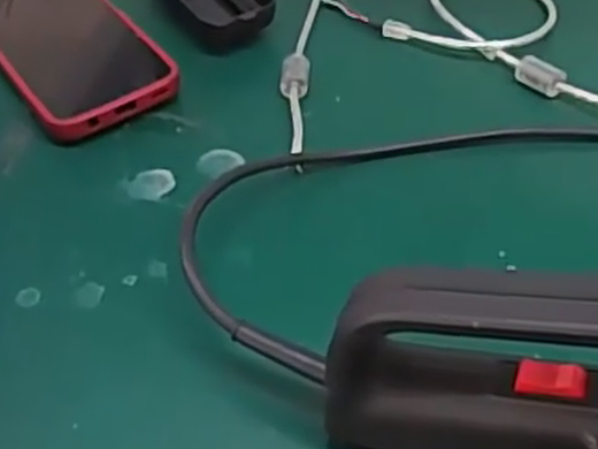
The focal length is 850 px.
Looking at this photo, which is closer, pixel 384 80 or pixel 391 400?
pixel 391 400

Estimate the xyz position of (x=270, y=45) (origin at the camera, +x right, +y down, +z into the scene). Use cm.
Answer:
(-1.7, -11.1, 52.3)

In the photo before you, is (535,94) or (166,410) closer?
(166,410)

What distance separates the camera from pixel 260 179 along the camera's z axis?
44.4cm

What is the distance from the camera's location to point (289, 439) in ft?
1.164

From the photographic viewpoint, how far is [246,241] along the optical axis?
0.428 metres

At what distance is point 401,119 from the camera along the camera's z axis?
0.487 meters

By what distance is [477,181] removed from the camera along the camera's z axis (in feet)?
1.495

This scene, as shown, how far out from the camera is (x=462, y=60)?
1.668 ft

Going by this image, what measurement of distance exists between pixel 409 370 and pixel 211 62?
0.271 meters

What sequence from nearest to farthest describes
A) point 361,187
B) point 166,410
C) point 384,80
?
point 166,410 → point 361,187 → point 384,80

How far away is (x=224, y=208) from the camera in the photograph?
0.432 m

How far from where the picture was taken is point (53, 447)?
351 mm

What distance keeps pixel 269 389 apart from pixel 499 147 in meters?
0.192

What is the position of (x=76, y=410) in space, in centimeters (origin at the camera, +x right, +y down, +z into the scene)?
(-9.4, 7.7, 36.2)

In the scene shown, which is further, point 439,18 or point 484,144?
point 439,18

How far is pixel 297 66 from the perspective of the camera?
19.40 inches

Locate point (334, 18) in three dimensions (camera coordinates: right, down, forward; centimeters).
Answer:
(2.2, -13.1, 53.5)

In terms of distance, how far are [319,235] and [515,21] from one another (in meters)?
0.197

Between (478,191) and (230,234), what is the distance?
0.133 m

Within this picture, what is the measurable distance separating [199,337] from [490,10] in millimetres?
285

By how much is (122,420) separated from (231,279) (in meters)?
0.088

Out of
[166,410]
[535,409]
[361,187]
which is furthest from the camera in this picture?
[361,187]
